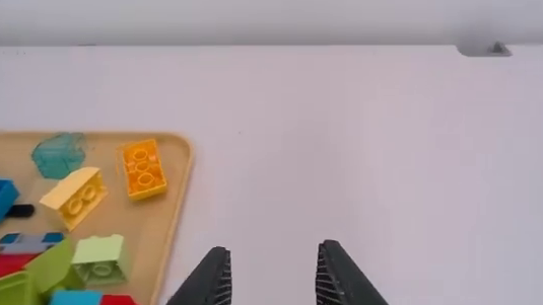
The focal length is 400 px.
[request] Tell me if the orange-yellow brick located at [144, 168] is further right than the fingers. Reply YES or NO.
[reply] NO.
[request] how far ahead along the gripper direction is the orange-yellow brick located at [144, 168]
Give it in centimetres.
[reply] The gripper's remaining advance to be level with the orange-yellow brick located at [144, 168] is 22.6 centimetres.
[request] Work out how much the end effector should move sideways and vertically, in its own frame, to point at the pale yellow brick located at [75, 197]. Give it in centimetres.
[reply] In the end effector's frame, pointing the fingers straight at the pale yellow brick located at [75, 197] calls for a shift of 16.3 centimetres to the left and 12.6 centimetres down.
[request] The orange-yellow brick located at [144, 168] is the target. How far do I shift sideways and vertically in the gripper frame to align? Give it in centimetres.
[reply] To line the gripper up with the orange-yellow brick located at [144, 168] in its own frame, it should move 11.5 centimetres to the left and 11.9 centimetres down.
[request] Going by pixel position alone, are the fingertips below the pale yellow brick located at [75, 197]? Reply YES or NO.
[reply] YES.
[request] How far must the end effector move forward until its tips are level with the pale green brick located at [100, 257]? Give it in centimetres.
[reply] To be level with the pale green brick located at [100, 257], the gripper must still advance 13.2 centimetres.
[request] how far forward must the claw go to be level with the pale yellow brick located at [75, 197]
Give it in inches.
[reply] The forward offset of the pale yellow brick located at [75, 197] from the gripper's fingertips along the approach axis is 7.6 inches.
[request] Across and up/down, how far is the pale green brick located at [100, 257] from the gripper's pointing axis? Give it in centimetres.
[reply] In the gripper's frame, pointing the fingers straight at the pale green brick located at [100, 257] calls for a shift of 11.9 centimetres to the left and 13.1 centimetres down.
